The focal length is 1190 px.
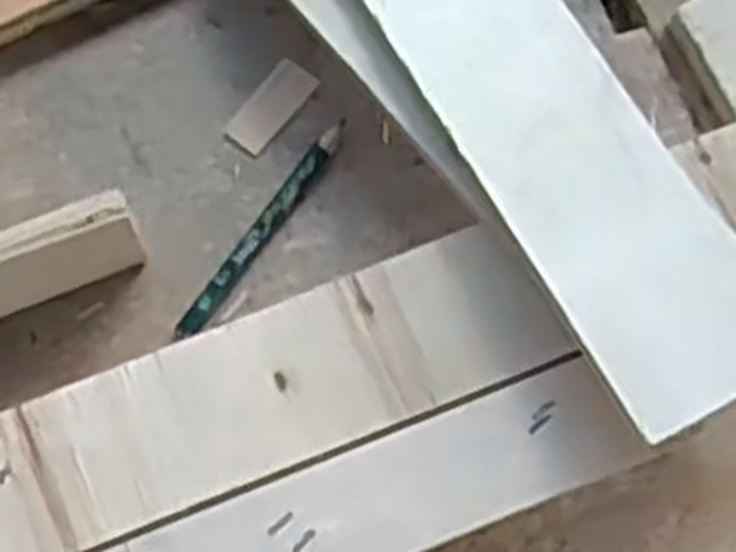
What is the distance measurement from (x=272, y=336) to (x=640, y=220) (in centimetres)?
12.1

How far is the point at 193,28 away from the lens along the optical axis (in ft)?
1.428

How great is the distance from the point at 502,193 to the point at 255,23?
124 mm

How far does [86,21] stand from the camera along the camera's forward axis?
1.422ft

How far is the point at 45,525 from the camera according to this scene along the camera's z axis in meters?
0.367

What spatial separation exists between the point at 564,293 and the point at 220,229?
4.95 inches

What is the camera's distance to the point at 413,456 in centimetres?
37.6

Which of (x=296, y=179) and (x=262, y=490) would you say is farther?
(x=296, y=179)

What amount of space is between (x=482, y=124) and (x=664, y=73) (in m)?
0.097

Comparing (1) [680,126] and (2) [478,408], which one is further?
(1) [680,126]

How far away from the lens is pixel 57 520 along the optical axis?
36.7cm

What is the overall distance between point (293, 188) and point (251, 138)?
26mm

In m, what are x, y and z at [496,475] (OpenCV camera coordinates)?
(0.039, 0.062, 0.376)

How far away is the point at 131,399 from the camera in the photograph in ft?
1.233

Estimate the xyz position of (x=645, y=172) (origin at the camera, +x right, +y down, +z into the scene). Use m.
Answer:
(0.087, -0.033, 0.380)

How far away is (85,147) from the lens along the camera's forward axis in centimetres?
42.3

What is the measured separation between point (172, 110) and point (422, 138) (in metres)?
0.097

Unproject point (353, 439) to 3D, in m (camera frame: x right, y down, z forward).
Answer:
(-0.005, 0.051, 0.377)

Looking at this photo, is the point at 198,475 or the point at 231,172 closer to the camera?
the point at 198,475

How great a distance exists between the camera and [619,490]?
0.412 meters

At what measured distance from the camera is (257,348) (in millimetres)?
382
